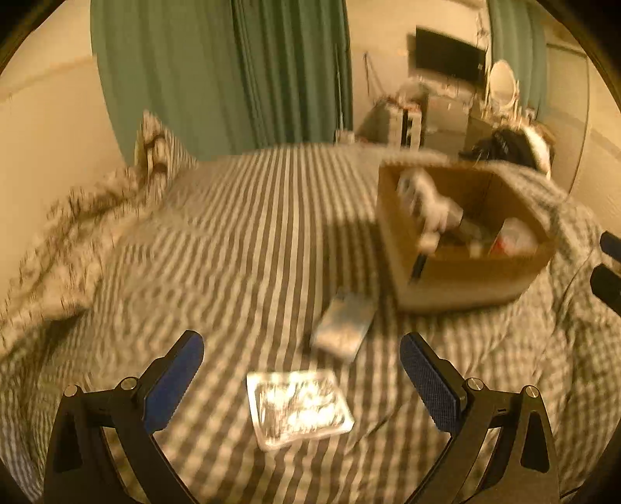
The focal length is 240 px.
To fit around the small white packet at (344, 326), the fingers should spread 5 cm.
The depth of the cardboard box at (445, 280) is 20 cm.
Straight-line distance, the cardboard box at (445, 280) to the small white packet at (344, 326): 12 cm.
